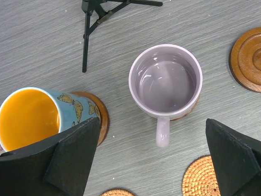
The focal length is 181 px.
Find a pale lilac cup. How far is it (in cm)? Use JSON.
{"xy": [165, 80], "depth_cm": 30.5}
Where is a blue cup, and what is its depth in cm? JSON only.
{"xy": [32, 116], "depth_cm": 25.9}
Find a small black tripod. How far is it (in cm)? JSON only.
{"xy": [87, 34], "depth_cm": 29.8}
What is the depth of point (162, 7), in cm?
32.7
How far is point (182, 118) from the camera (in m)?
0.310
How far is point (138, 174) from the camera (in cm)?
31.2
